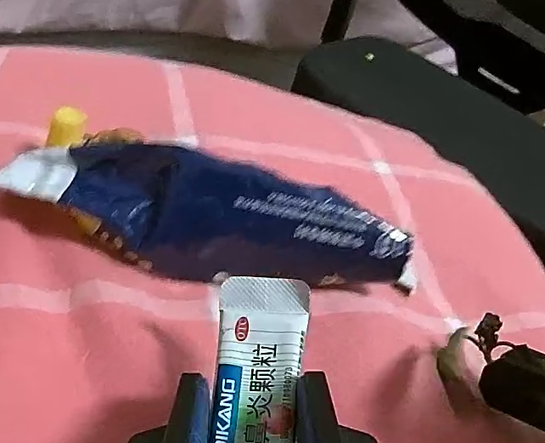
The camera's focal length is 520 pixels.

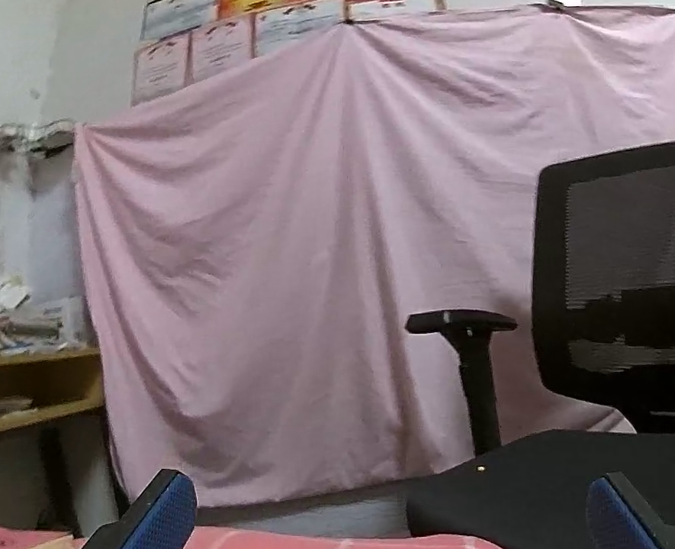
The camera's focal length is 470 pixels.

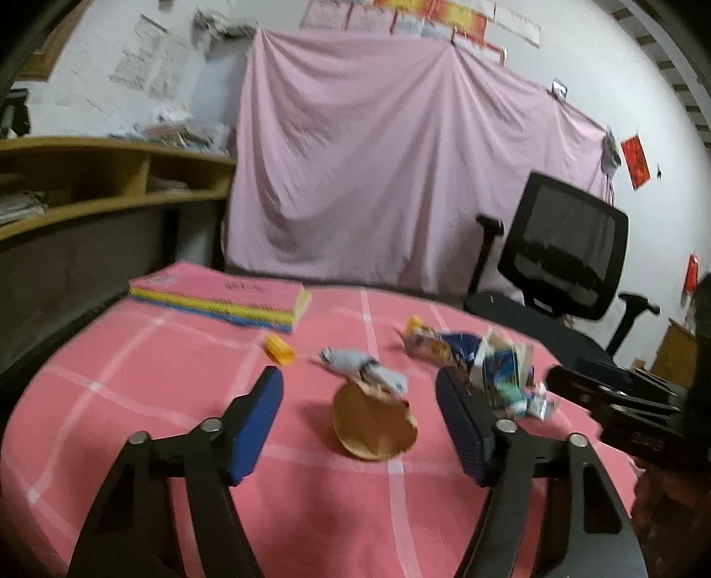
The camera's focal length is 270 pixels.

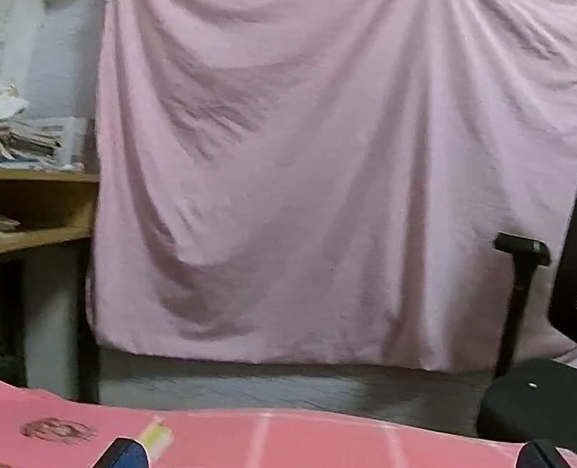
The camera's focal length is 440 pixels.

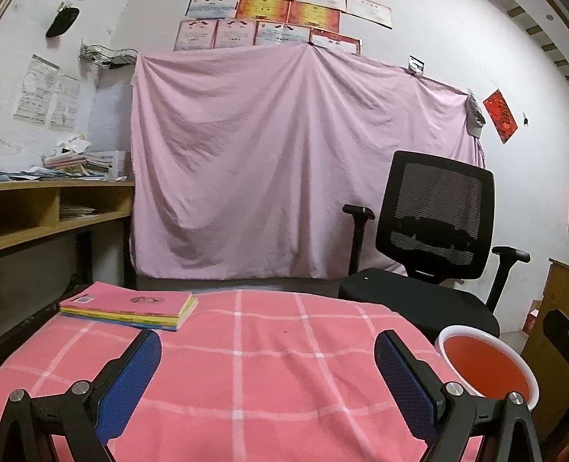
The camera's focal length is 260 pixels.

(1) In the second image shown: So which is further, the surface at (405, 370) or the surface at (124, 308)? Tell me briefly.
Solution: The farther one is the surface at (124, 308).
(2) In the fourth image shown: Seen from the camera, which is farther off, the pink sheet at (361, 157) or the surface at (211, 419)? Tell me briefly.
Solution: The pink sheet at (361, 157) is more distant.
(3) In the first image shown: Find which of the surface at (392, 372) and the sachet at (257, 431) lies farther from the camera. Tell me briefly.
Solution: The surface at (392, 372) is further away.
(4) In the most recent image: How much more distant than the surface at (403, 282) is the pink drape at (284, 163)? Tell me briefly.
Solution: The pink drape at (284, 163) sits 35.2 cm further back.
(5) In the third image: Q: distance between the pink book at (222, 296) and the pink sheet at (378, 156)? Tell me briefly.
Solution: Around 90.9 cm.
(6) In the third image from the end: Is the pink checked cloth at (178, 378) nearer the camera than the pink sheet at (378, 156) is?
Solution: yes
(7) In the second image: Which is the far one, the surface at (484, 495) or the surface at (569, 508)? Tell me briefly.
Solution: The more distant is the surface at (484, 495).
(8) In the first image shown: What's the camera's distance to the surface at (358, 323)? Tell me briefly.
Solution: 18.5 cm or so.
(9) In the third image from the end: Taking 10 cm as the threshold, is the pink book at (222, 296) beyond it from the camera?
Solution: yes
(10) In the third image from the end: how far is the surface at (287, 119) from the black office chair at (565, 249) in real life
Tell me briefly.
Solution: Approximately 114.1 cm.
